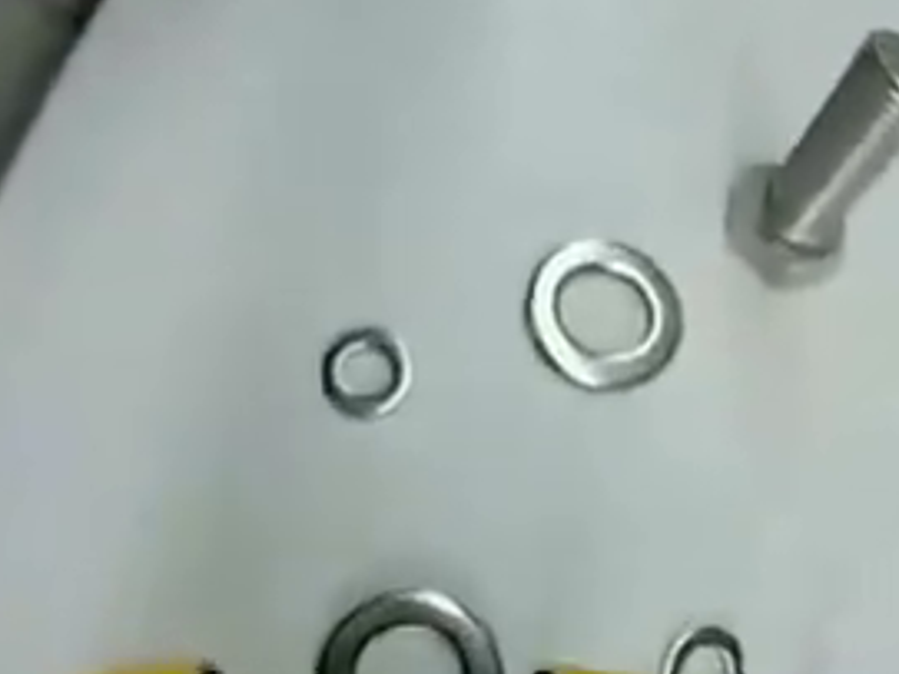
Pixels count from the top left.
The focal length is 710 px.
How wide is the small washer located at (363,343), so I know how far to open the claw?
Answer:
approximately 1.8 cm
